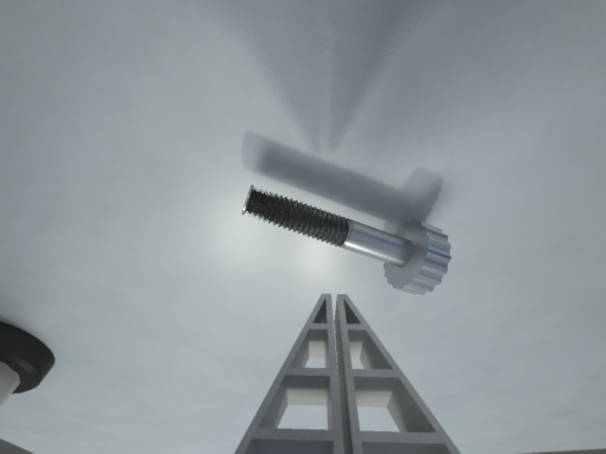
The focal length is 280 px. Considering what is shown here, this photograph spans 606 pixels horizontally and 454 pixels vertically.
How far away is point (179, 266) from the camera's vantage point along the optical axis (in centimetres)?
18.4

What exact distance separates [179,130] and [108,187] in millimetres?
56

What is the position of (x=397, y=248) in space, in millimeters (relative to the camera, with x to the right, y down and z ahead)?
(47, 11, 140)

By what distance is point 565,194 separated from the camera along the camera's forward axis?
0.489 ft

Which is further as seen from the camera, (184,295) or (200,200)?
(184,295)

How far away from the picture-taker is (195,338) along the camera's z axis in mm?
231

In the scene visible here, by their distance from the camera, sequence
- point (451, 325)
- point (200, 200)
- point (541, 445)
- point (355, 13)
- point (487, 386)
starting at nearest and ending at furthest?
point (355, 13), point (200, 200), point (451, 325), point (487, 386), point (541, 445)

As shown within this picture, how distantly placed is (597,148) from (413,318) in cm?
14.4

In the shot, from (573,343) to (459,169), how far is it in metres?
0.205

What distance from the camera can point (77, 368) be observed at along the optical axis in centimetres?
26.2

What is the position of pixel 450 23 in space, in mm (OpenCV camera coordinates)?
(57, -79, 108)

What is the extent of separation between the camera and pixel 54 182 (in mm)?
150

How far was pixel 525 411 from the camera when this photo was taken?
29.9 cm

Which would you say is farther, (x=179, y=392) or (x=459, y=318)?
(x=179, y=392)

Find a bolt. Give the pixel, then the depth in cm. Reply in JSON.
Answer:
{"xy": [409, 254], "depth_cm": 14.2}

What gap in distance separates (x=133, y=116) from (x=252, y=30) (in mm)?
67

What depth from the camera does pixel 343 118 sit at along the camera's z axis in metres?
0.129

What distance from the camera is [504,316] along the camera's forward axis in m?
0.208
